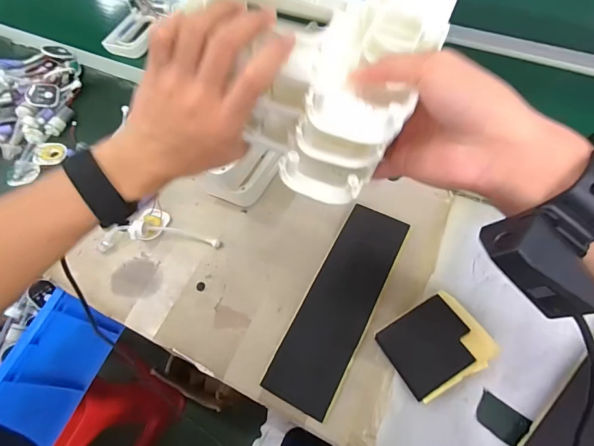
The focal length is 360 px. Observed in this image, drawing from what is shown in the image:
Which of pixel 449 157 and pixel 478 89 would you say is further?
pixel 449 157

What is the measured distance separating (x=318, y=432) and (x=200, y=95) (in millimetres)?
419

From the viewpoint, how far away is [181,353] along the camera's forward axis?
51.5 centimetres

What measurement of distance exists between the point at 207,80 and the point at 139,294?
1.359ft

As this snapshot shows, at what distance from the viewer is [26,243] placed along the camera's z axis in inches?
10.29

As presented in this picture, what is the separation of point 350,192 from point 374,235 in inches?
11.08

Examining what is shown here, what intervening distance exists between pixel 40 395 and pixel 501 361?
76.0 cm

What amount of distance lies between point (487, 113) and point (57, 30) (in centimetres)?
165.5

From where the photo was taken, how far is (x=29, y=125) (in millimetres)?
700

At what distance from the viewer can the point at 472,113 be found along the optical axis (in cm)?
21.0

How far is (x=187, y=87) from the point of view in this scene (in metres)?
0.244

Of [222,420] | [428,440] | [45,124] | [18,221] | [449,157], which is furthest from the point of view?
[222,420]

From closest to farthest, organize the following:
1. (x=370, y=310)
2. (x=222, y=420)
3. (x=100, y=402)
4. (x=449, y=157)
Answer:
1. (x=449, y=157)
2. (x=370, y=310)
3. (x=100, y=402)
4. (x=222, y=420)

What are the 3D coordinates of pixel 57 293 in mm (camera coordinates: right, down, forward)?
(-410, 121, 622)

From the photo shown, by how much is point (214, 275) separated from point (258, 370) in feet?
0.505

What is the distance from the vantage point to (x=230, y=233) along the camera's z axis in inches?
22.58

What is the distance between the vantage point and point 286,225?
57.8 cm

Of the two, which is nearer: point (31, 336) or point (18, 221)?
point (18, 221)

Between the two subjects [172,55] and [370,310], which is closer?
[172,55]

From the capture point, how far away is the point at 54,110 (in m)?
0.722

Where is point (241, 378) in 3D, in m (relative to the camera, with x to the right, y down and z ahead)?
(-0.075, 0.209, 0.490)

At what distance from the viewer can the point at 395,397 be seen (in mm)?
460

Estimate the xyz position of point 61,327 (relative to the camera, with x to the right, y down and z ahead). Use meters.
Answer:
(-0.420, 0.186, 0.649)
